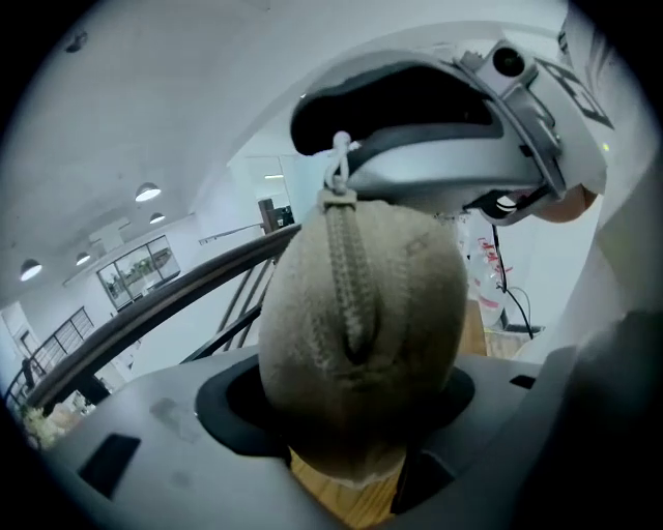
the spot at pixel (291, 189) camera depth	3.46 meters
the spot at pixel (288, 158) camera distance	3.28 meters
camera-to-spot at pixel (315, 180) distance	3.42 meters
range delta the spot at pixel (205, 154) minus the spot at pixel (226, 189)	-0.58 meters
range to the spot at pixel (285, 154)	3.16 meters
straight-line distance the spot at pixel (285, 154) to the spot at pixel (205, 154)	1.76 meters
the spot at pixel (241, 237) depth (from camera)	1.79 meters
